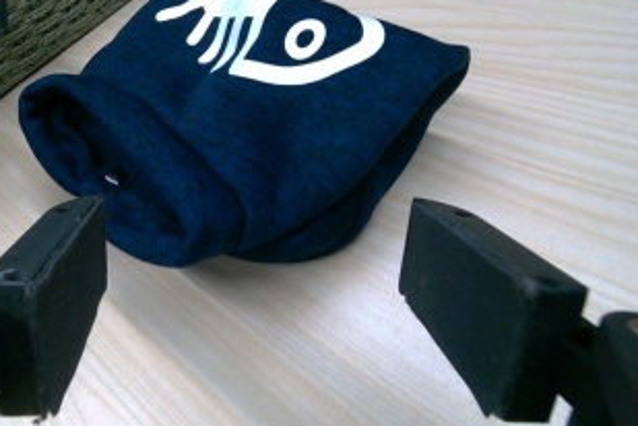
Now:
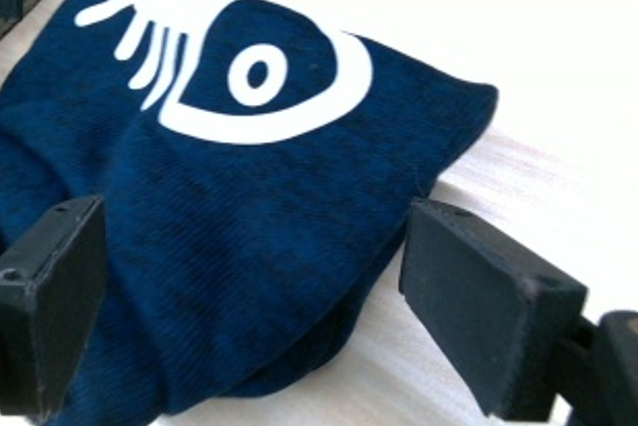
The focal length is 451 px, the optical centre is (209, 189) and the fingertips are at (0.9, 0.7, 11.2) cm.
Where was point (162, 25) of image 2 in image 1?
[226, 18]
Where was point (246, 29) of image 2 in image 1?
[297, 10]
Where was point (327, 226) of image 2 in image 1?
[356, 123]
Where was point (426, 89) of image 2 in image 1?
[421, 44]
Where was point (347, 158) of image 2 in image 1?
[369, 84]
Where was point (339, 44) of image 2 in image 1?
[363, 18]
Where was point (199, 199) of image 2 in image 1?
[263, 113]
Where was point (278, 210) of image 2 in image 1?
[319, 121]
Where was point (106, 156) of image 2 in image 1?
[185, 97]
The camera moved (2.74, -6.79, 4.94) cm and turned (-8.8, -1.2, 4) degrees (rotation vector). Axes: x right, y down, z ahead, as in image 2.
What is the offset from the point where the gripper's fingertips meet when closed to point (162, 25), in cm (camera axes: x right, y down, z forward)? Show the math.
Match in image 1: (226, 18)
Lens distortion: small
With the camera's turn undone = (226, 18) rotated by (8.8, 1.2, -4) degrees = (222, -68)
Parallax in y = -68 - 25 = -93 px
Pixels from centre = -68 - 189 = -257 px
Depth = (focal length * move down - pixels from centre * move ahead) / parallax = (451 * (-6.79) - (-257) * 4.94) / (-93) = (-3062.29 - (-1269.58)) / (-93) = -1792.71 / (-93) = 19.3 cm
Right of the camera = (x - centre x) * depth / focal length = (162 - 209) * 19.3 / 451 = -2.0 cm
Down from the camera = (y - centre y) * depth / focal length = (25 - 189) * 19.3 / 451 = -7.0 cm
From the fingertips = (right, down, depth) - fingertips = (-2.0, -7.0, 19.3) - (0.9, 0.7, 11.2) = (-2.9, -7.7, 8.1) cm
Would closing now pinch that exact spot? no
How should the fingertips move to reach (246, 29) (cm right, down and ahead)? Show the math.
Match in image 1: (297, 10)
Lens distortion: small
With the camera's turn undone = (297, 10) rotated by (8.8, 1.2, -4) degrees = (298, -84)
Parallax in y = -84 - 29 = -113 px
Pixels from centre = -84 - 189 = -273 px
Depth = (focal length * move down - pixels from centre * move ahead) / parallax = (451 * (-6.79) - (-273) * 4.94) / (-113) = (-3062.29 - (-1348.62)) / (-113) = -1713.67 / (-113) = 15.2 cm
Right of the camera = (x - centre x) * depth / focal length = (246 - 209) * 15.2 / 451 = 1.2 cm
Down from the camera = (y - centre y) * depth / focal length = (29 - 189) * 15.2 / 451 = -5.4 cm
From the fingertips = (right, down, depth) - fingertips = (1.2, -5.4, 15.2) - (0.9, 0.7, 11.2) = (0.3, -6.1, 4.0) cm
Would closing now pinch that exact spot? no
